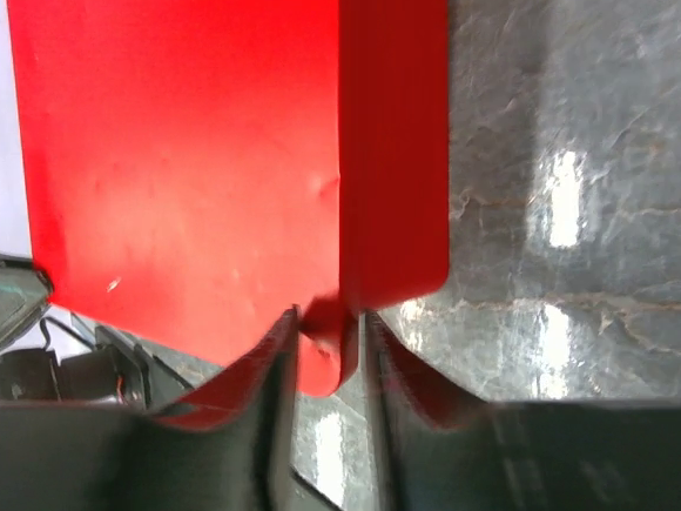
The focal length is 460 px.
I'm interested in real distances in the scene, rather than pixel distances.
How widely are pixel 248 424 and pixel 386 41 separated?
0.12 metres

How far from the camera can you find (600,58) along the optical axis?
5.34 inches

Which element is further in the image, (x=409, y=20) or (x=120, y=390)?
(x=120, y=390)

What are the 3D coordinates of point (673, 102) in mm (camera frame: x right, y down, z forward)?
(91, -42, 124)

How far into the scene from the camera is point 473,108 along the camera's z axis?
6.66 inches

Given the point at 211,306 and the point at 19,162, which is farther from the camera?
the point at 19,162

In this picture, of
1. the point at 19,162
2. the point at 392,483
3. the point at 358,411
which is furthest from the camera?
the point at 19,162

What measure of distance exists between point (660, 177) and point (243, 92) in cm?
12.4

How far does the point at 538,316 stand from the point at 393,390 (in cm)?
9.8

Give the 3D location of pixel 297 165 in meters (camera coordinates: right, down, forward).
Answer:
(-0.013, -0.026, 0.134)

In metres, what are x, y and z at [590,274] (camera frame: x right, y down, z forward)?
(0.080, 0.006, 0.147)

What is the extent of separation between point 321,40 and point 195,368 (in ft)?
1.15

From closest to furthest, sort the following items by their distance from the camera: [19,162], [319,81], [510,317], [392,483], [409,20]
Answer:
[392,483]
[319,81]
[409,20]
[510,317]
[19,162]

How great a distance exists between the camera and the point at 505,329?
17.3 centimetres

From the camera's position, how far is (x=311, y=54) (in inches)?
4.94

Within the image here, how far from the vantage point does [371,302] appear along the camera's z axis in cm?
14.4

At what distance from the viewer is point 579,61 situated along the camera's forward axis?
0.14m

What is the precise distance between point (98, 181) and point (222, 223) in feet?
0.28

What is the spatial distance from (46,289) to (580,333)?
0.25m

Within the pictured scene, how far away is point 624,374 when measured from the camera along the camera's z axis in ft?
0.47

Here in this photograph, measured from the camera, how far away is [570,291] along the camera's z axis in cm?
15.3

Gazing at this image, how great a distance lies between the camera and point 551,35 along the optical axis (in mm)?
145

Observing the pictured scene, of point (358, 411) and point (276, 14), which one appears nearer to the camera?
point (276, 14)
